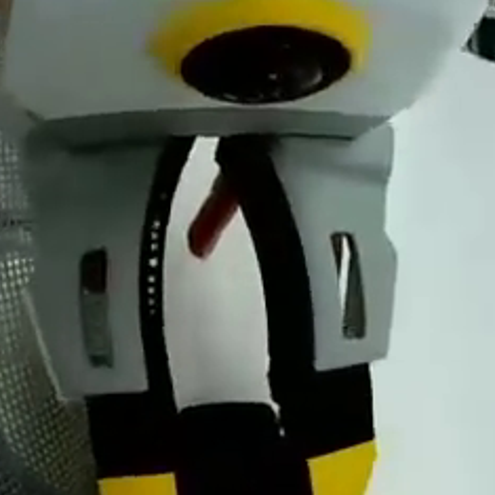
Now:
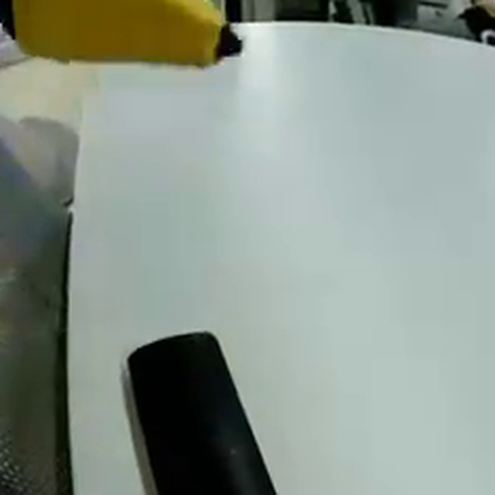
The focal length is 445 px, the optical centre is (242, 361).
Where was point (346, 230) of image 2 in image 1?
[422, 302]
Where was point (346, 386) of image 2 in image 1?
[389, 488]
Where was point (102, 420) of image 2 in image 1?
hidden
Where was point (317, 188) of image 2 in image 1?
[399, 242]
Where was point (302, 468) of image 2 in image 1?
out of view
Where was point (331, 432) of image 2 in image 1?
out of view
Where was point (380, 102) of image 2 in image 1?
[474, 149]
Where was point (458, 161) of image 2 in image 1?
out of view
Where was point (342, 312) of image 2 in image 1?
[401, 401]
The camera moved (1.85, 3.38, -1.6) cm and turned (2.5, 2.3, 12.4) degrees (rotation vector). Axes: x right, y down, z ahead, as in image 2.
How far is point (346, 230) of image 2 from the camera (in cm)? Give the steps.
Match in image 1: (422, 302)
Lens distortion: too large to triangulate
Estimated depth ≈ 23.7 cm
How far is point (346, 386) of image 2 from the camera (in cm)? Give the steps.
Match in image 1: (389, 488)
Lens distortion: too large to triangulate
Estimated depth ≈ 18.0 cm
